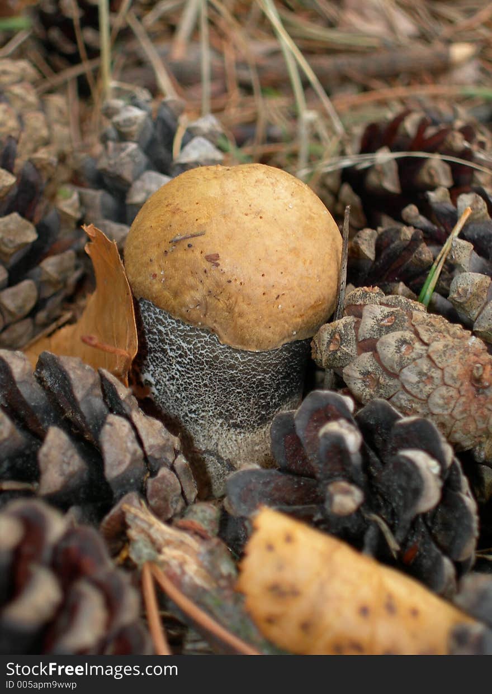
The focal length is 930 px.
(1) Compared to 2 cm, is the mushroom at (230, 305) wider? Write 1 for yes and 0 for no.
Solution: 1
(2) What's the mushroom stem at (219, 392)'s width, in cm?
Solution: 3.0
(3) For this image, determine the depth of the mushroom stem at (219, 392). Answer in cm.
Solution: 18.0
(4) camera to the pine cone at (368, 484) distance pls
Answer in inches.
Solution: 6.1
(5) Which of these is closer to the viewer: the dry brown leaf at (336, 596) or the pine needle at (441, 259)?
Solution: dry brown leaf
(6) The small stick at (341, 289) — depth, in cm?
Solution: 18.0
